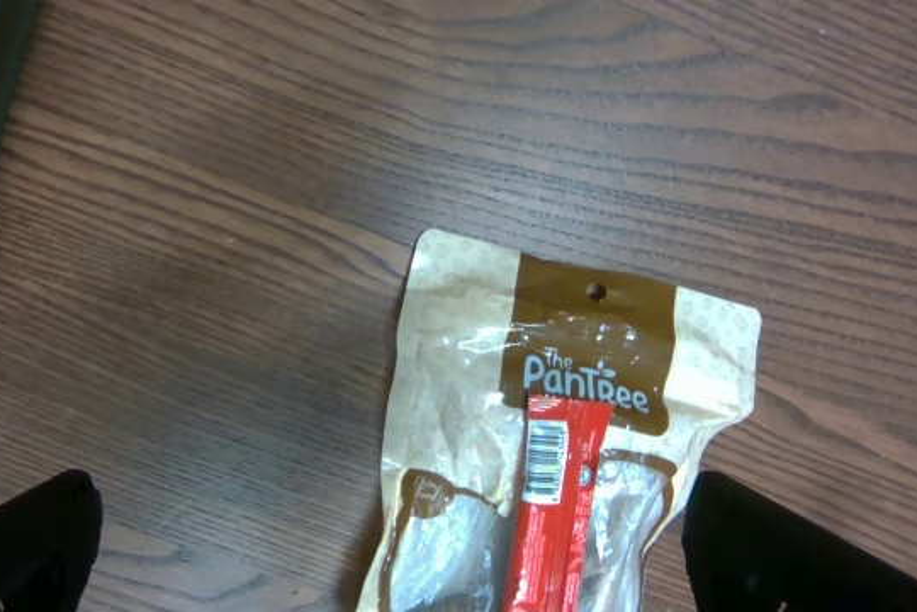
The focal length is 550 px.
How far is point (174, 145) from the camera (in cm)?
22.5
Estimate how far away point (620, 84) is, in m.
0.23
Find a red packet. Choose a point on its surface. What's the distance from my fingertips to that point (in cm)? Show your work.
Where the fingertips would meet: pixel (377, 502), depth ~ 9.5 cm
Red packet: pixel (564, 422), depth ~ 21.3 cm
Ahead = object depth - fingertip depth = 21.3 - 9.5 = 11.8 cm
Right of the fingertips ~ 7.1 cm
Down from the fingertips ~ 1.1 cm
Distance = sqrt(ahead**2 + right**2 + down**2) = sqrt(11.8**2 + 7.1**2 + 1.1**2) = 13.8 cm
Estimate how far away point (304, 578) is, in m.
0.25
